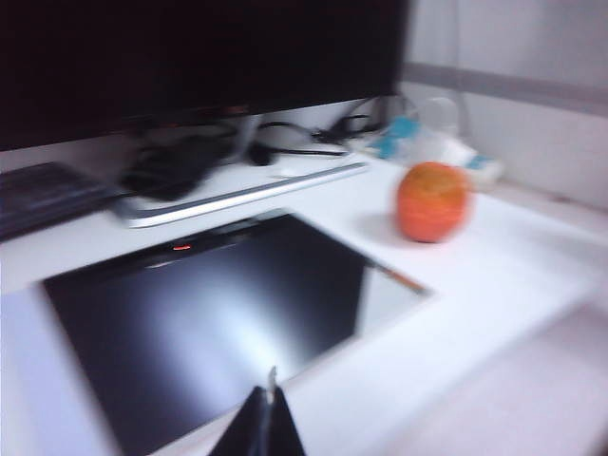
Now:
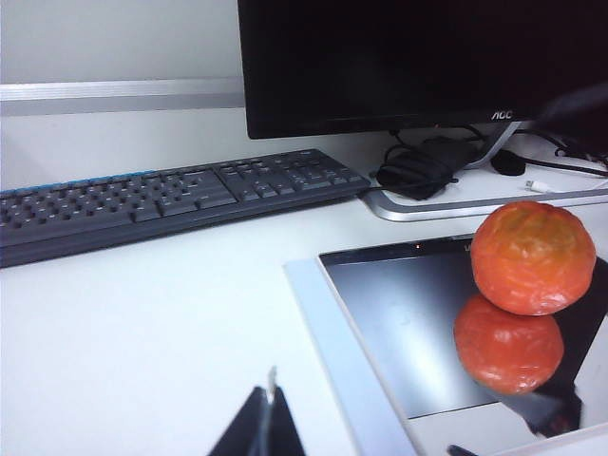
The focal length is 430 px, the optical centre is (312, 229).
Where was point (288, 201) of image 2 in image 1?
[8, 226]
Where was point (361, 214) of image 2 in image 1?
[103, 225]
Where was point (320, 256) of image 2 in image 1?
[44, 281]
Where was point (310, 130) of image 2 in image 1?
[18, 142]
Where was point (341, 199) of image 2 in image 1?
[80, 213]
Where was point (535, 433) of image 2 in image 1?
hidden
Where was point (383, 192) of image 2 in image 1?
[131, 198]
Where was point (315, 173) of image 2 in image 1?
[47, 189]
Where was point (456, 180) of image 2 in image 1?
[208, 176]
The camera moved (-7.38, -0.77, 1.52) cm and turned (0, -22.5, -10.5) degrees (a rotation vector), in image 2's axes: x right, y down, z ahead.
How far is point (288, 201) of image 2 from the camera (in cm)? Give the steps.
Match in image 1: (8, 226)
Lens distortion: small
Without the rotation = (8, 226) rotated by (0, 22.5, 10.5) degrees = (218, 194)
Disparity in x = 218 - 288 = -70 px
Pixels from centre = 218 - 312 = -94 px
Depth = (focal length × move right - pixels from centre × move ahead) / disparity = (430 × (-7.38) - (-94) × 1.52) / (-70) = (-3173.4 - (-142.88)) / (-70) = -3030.52 / (-70) = 43.3 cm
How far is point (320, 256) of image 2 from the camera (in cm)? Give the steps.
Match in image 1: (44, 281)
Lens distortion: small
Without the rotation = (44, 281) rotated by (0, 22.5, 10.5) degrees = (236, 245)
Disparity in x = 236 - 320 = -84 px
Pixels from centre = 236 - 312 = -76 px
Depth = (focal length × move right - pixels from centre × move ahead) / disparity = (430 × (-7.38) - (-76) × 1.52) / (-84) = (-3173.4 - (-115.52)) / (-84) = -3057.88 / (-84) = 36.4 cm
